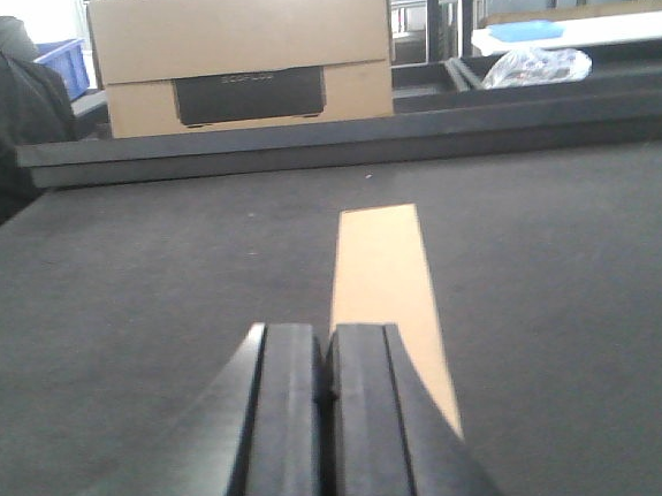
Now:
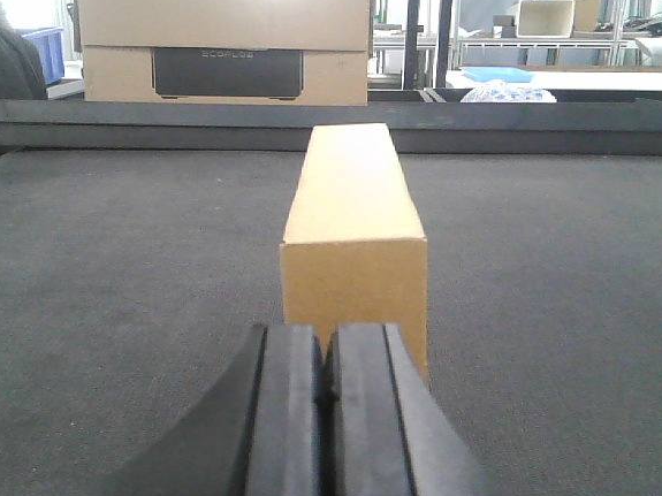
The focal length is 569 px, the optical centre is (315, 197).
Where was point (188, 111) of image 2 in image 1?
[213, 138]
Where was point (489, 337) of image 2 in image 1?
[536, 410]
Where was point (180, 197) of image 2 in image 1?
[214, 241]
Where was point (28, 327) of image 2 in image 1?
[85, 425]
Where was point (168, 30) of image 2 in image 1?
[185, 60]
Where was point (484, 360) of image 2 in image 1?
[531, 442]
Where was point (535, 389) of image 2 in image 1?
[585, 478]
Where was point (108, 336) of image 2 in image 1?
[161, 433]
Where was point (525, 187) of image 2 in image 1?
[563, 196]
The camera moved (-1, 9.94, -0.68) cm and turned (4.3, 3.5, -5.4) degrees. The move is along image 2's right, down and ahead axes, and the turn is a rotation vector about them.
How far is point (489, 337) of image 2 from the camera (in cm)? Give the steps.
Same point in image 1: (536, 410)
Lens distortion: small
With the camera's turn undone = (536, 410) rotated by (-4.3, -3.5, 5.4) degrees = (480, 474)
Disparity in y = 474 - 337 = 137 px
Pixels from centre = 474 - 197 = 277 px
Depth = (focal length × move down - pixels from centre × move ahead) / disparity = (569 × 9.94 - 277 × (-0.68)) / 137 = (5655.86 - (-188.36)) / 137 = 5844.22 / 137 = 42.7 cm
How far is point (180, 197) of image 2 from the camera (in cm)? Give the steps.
Same point in image 1: (214, 241)
Lens distortion: small
With the camera's turn undone = (214, 241) rotated by (-4.3, -3.5, 5.4) degrees = (171, 273)
Disparity in y = 273 - 197 = 76 px
Pixels from centre = 273 - 197 = 76 px
Depth = (focal length × move down - pixels from centre × move ahead) / disparity = (569 × 9.94 - 76 × (-0.68)) / 76 = (5655.86 - (-51.68)) / 76 = 5707.54 / 76 = 75.1 cm
